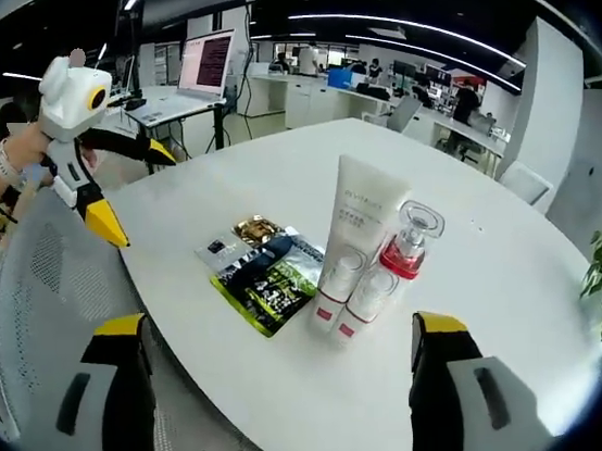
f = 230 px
nearer item, the bottles located at (x=360, y=308) vs the surface at (x=260, y=113): the bottles located at (x=360, y=308)
farther of the surface at (x=146, y=59) and the tall tube located at (x=363, y=226): the surface at (x=146, y=59)
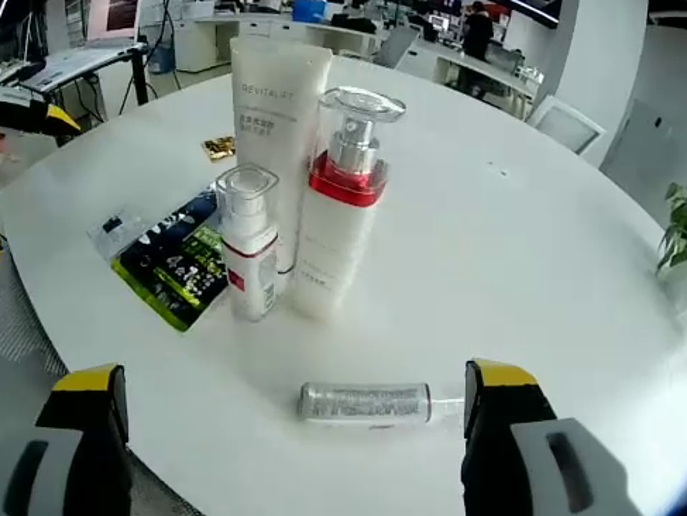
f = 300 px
nearer item, the surface at (x=250, y=371) vs the surface at (x=470, y=164): the surface at (x=250, y=371)
farther of the tall white tube located at (x=277, y=124) and the green-and-black sachet located at (x=171, y=267): the green-and-black sachet
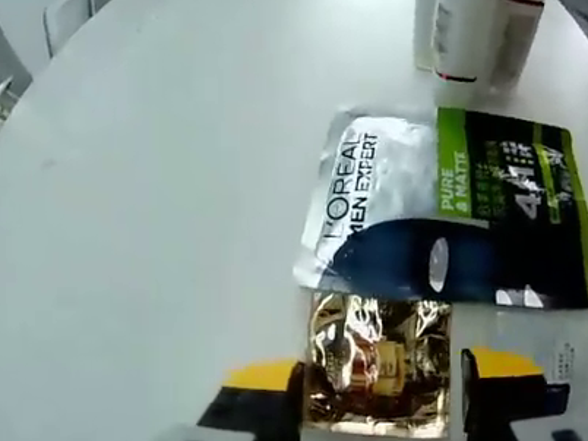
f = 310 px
nearer item, the small white packet located at (x=560, y=364) vs the round white table located at (x=155, y=199): the small white packet
farther of the gold foil sachet located at (x=378, y=364) and the surface at (x=323, y=115): the surface at (x=323, y=115)
